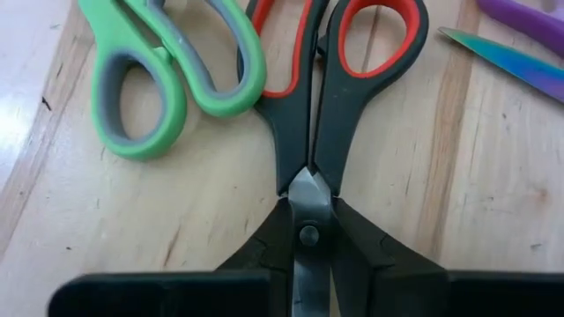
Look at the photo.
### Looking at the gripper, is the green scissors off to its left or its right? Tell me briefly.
That's left.

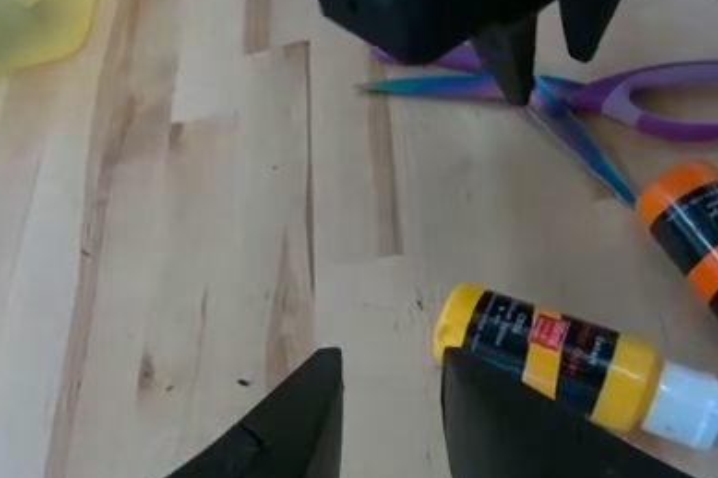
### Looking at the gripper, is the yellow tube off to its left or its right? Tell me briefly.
That's right.

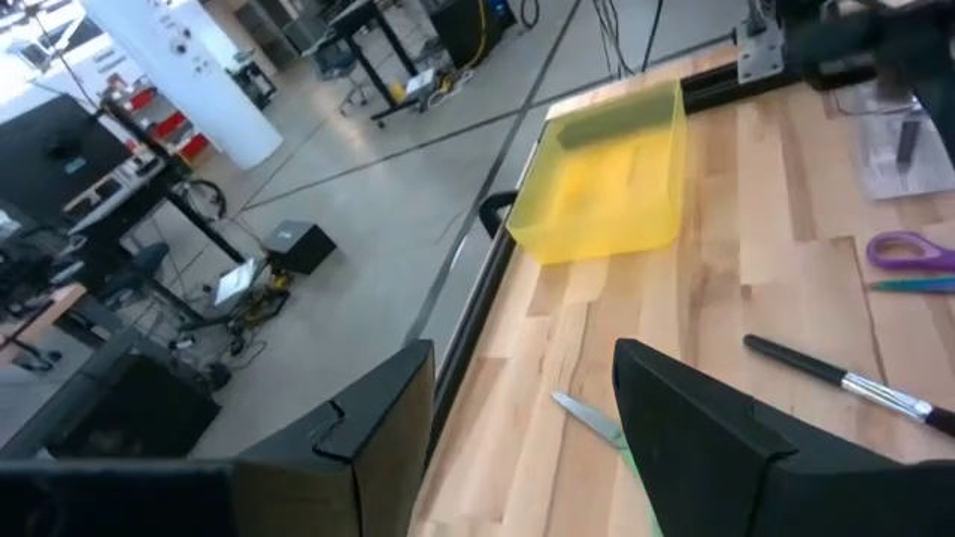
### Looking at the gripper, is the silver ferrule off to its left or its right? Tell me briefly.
That's right.

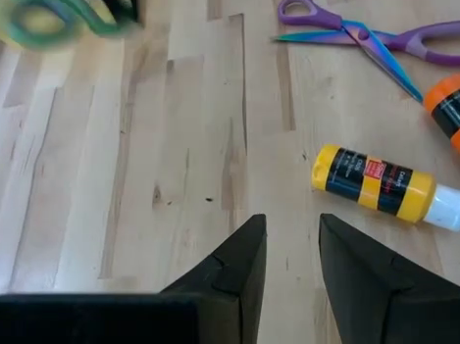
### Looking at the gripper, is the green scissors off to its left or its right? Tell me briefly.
That's left.

